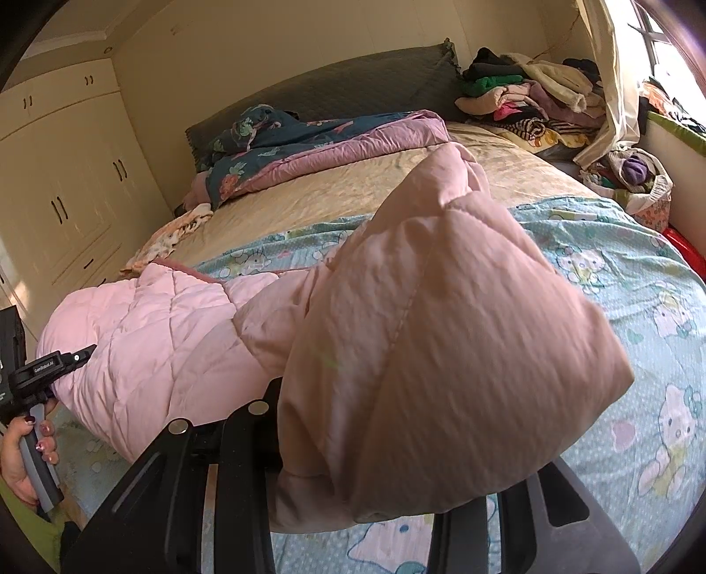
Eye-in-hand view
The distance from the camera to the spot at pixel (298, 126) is 126 centimeters.
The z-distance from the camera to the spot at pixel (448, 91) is 139 centimeters.
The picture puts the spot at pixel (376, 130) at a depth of 105 centimeters.
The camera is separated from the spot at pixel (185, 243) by 95 centimeters.
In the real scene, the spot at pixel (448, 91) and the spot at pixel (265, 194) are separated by 142 centimeters, point to point.
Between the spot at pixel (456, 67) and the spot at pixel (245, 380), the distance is 209 centimeters.
